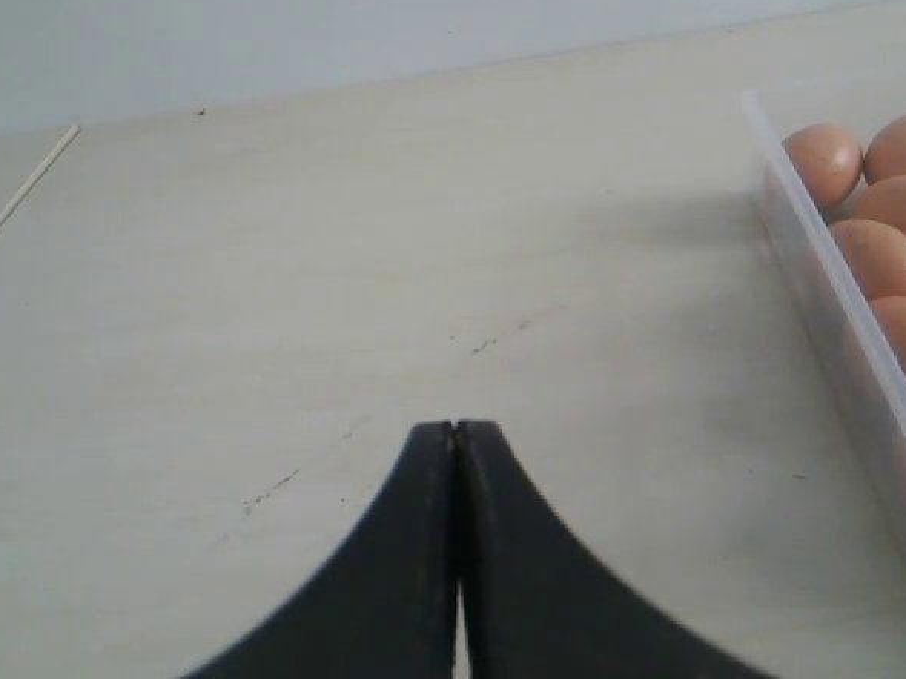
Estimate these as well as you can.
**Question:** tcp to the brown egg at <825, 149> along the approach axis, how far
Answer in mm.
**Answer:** 268

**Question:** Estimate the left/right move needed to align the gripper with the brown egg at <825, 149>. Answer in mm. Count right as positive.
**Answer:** 183

